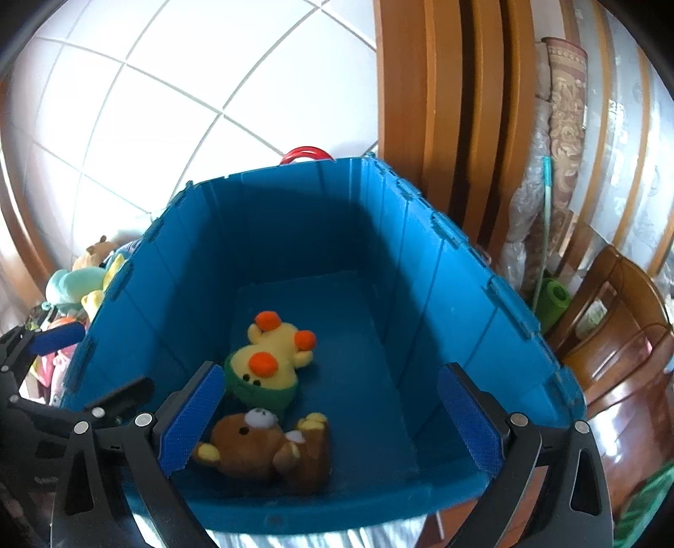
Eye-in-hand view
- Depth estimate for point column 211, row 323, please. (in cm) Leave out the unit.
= 45.9
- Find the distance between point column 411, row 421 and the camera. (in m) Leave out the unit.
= 0.368
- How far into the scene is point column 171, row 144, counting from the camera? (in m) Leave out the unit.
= 0.594
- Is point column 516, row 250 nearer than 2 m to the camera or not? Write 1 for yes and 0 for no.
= 1
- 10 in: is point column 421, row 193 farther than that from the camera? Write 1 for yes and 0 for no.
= 1
